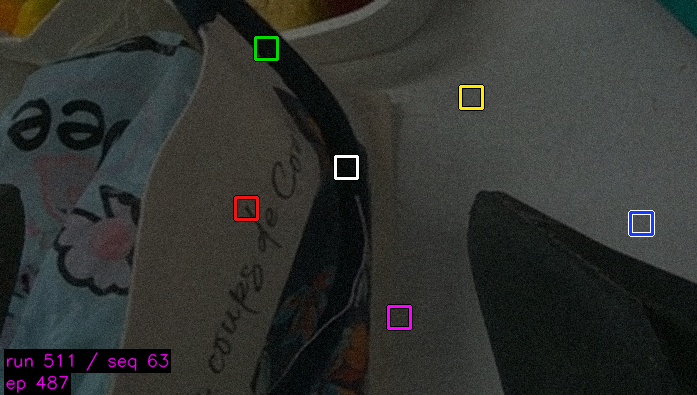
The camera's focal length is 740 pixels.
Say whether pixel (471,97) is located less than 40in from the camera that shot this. Yes
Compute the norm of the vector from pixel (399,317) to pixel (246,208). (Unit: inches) 7.7in
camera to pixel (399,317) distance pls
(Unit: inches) 19.3in
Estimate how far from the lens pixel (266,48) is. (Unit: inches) 13.0in
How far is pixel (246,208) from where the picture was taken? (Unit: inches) 12.7in
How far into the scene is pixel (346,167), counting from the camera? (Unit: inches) 14.8in
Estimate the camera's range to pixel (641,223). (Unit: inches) 17.5in
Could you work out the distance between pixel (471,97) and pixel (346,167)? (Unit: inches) 6.9in
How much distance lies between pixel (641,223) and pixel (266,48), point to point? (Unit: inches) 9.6in
